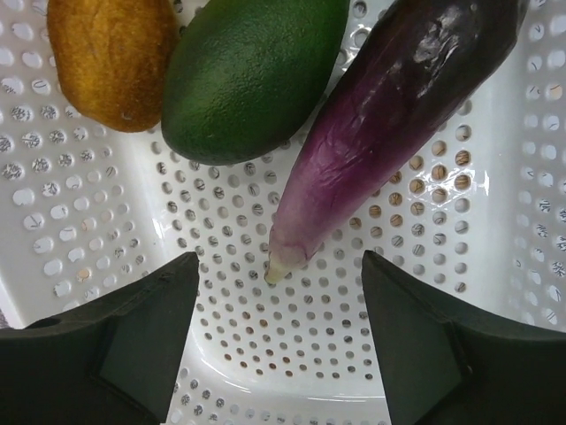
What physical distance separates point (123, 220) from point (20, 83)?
81mm

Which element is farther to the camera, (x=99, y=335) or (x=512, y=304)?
(x=512, y=304)

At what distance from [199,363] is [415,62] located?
8.98 inches

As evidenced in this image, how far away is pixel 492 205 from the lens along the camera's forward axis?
6.61 inches

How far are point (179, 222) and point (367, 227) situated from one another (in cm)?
11.3

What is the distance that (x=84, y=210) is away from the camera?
17.7 centimetres

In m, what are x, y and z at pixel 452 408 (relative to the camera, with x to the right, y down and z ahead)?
(0.035, 0.040, 0.072)

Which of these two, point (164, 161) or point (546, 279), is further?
point (164, 161)

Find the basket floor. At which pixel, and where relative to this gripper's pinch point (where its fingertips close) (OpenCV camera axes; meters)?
(292, 372), offset (0.007, 0.087, 0.086)

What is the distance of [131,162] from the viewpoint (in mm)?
200

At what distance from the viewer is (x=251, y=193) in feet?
0.64

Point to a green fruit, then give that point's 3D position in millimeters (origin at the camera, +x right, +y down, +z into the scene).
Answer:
(252, 75), at (-11, -48, 119)

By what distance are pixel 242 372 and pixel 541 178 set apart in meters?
0.21

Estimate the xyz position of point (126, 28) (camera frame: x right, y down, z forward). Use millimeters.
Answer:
(-63, -75, 138)

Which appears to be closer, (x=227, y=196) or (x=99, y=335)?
(x=99, y=335)

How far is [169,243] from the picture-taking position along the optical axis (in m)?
0.22

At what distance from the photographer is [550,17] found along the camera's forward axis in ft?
0.41

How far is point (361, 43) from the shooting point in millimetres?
157

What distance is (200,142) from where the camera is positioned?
0.13m
